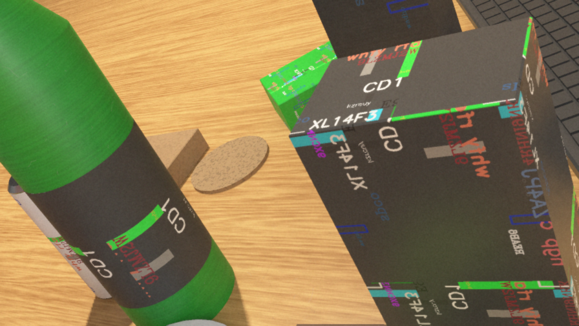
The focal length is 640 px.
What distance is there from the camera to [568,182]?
292 millimetres

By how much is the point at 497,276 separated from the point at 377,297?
63 millimetres

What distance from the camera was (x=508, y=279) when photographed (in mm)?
275

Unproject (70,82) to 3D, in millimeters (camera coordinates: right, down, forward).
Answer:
(-134, -49, 391)

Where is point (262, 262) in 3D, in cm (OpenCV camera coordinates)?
(-2.2, 8.1, 51.6)

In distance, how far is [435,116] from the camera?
0.23 metres

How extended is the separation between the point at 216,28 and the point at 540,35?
599 mm

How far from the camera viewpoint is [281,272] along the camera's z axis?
497mm

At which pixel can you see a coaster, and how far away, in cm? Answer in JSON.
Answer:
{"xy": [230, 164], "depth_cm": 65.9}

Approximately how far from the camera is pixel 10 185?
1.657 ft

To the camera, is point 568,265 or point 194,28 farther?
point 194,28

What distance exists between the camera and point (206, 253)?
0.48 m

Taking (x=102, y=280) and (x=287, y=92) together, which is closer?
(x=102, y=280)

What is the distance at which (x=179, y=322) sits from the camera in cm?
47.0

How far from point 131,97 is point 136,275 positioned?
55.6 centimetres

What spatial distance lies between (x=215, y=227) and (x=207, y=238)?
0.10 m

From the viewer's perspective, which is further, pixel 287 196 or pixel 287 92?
pixel 287 92

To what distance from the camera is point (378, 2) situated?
1.682ft
